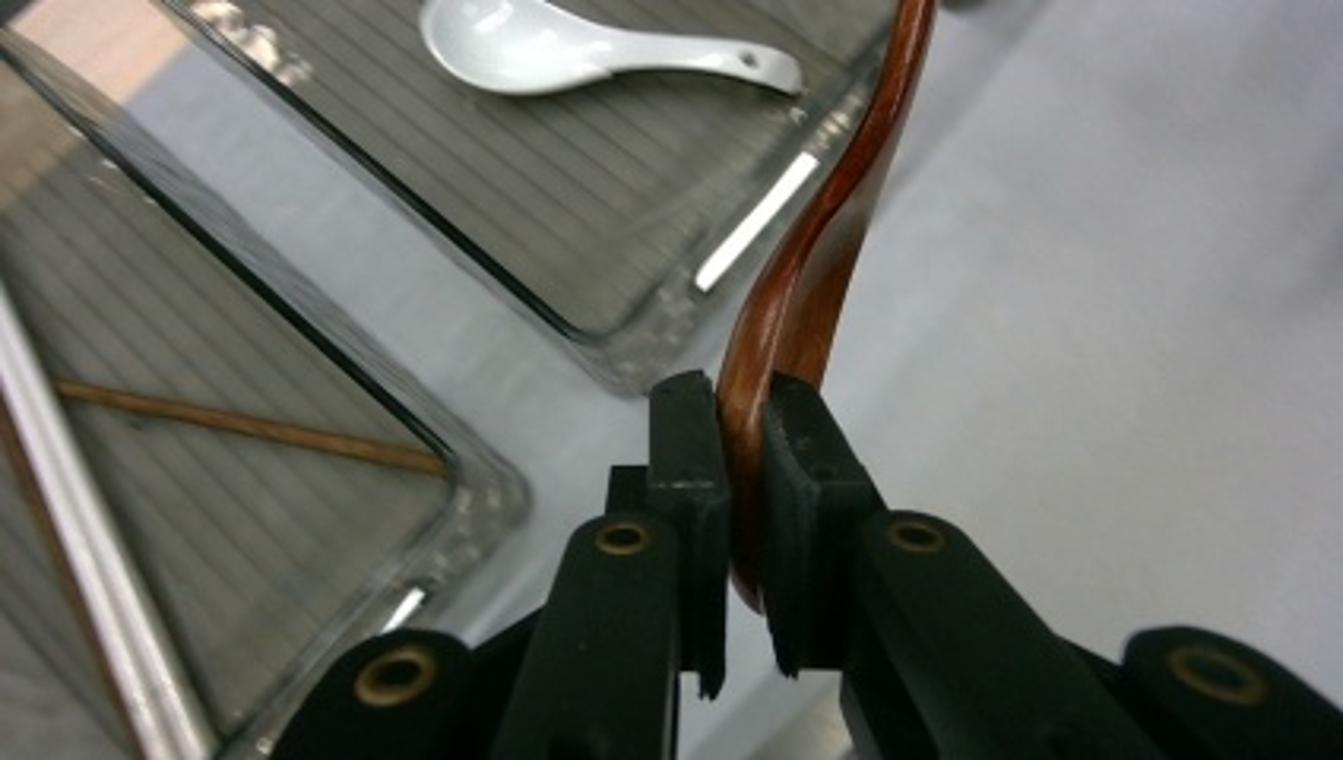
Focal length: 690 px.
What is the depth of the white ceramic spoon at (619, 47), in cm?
24.2
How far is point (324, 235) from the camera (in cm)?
25.5
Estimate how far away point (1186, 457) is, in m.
0.220
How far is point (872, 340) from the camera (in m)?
0.234
